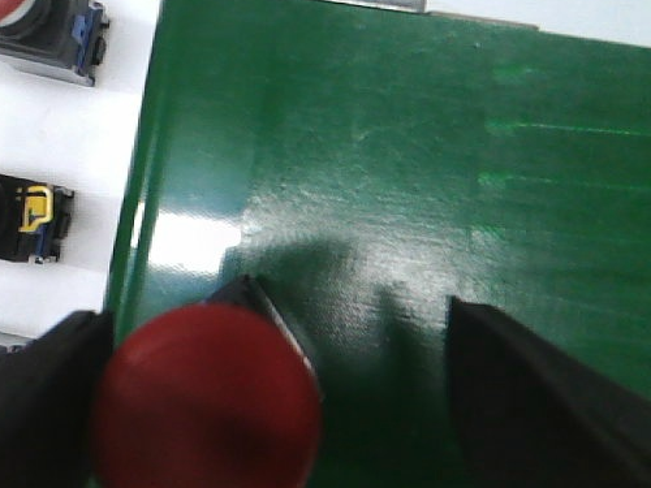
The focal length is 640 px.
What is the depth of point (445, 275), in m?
0.178
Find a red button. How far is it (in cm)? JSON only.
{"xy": [207, 418], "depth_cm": 10.2}
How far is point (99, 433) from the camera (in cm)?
10.4
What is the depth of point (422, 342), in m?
0.176
